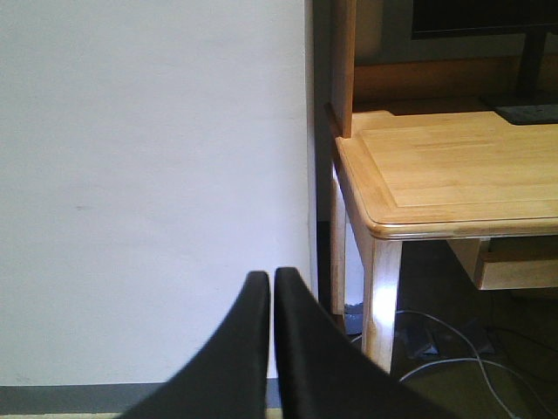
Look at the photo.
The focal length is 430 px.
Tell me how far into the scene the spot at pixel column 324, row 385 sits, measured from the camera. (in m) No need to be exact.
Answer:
0.07 meters
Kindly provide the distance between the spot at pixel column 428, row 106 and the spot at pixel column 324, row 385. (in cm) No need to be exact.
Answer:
92 centimeters
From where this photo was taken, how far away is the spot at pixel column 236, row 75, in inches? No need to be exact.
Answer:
29 inches
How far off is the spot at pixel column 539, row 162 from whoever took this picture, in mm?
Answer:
641 millimeters
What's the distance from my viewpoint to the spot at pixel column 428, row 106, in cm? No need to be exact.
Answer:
91 centimeters
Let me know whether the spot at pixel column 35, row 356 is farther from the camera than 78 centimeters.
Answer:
yep
